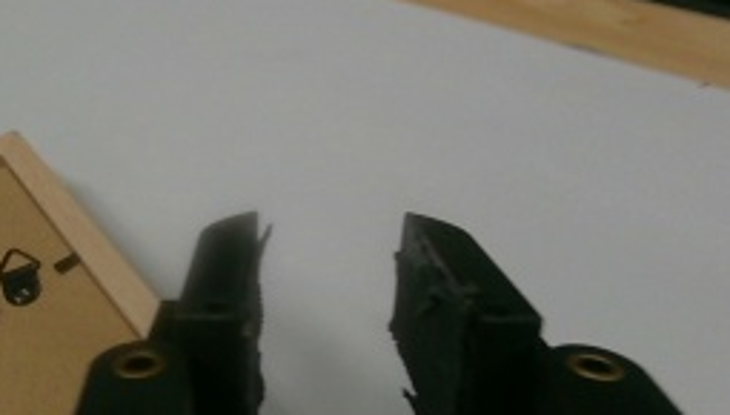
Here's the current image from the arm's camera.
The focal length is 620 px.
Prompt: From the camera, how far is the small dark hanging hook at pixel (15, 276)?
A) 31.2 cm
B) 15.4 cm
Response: B)

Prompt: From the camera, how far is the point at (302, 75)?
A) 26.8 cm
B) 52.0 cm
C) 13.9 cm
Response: A)

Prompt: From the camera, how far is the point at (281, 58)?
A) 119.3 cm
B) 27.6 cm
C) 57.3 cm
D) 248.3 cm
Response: B)

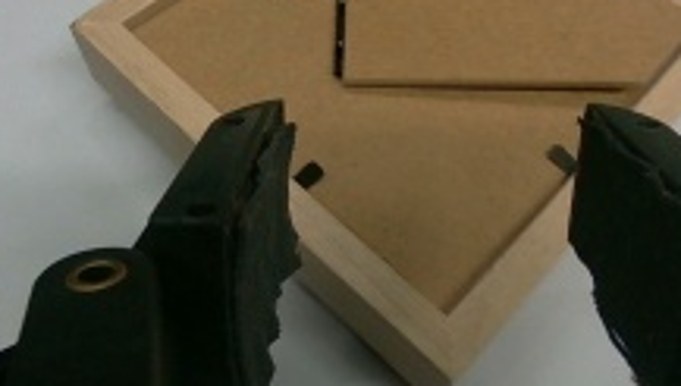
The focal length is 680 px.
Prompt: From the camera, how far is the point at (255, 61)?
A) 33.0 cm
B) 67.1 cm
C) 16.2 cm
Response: C)

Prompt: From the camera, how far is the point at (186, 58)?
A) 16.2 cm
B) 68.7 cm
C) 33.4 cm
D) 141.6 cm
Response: A)

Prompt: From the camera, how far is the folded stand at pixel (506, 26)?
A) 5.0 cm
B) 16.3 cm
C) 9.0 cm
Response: B)

